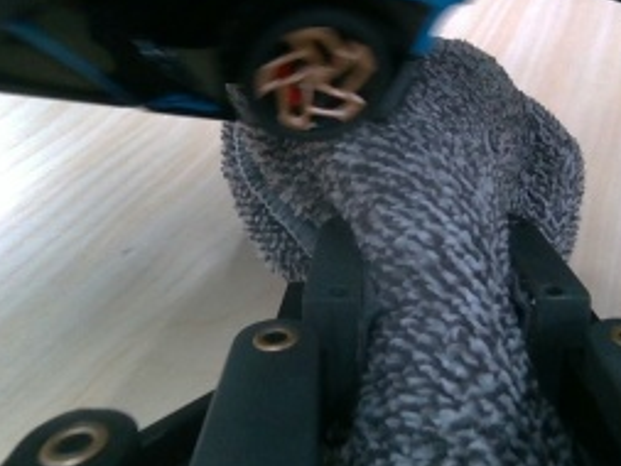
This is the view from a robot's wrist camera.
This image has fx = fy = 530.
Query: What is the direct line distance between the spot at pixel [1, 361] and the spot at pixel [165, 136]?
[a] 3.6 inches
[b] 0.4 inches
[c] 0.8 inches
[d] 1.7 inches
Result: [a] 3.6 inches
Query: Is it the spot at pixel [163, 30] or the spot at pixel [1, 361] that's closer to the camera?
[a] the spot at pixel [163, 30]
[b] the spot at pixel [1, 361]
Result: [a] the spot at pixel [163, 30]
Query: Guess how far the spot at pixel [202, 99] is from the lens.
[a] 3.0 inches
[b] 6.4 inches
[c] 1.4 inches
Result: [a] 3.0 inches
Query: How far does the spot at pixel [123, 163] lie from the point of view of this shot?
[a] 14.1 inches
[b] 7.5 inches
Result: [b] 7.5 inches
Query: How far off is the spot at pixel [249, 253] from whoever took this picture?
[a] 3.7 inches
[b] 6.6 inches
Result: [b] 6.6 inches
